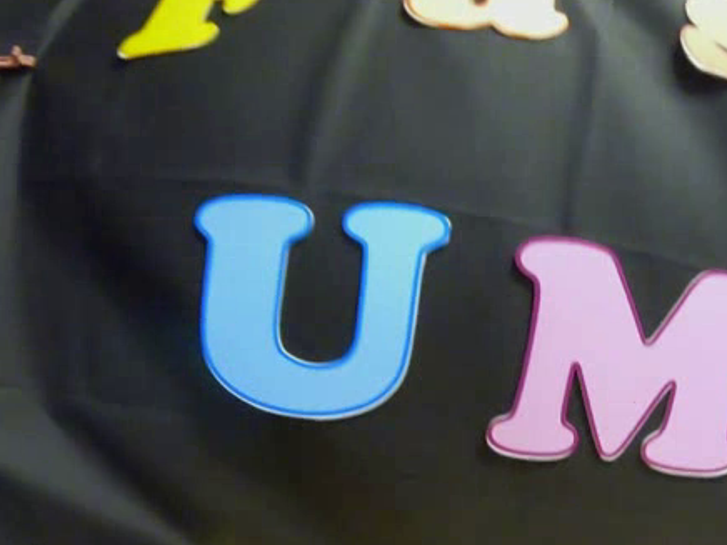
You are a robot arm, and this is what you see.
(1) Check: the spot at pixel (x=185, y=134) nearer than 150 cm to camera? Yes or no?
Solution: yes
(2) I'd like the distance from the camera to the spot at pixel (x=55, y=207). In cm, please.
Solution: 79.7 cm
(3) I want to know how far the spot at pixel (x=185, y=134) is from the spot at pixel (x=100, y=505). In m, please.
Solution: 0.654 m
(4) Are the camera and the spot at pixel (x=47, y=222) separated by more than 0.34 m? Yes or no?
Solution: yes
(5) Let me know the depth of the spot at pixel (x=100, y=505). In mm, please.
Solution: 697 mm
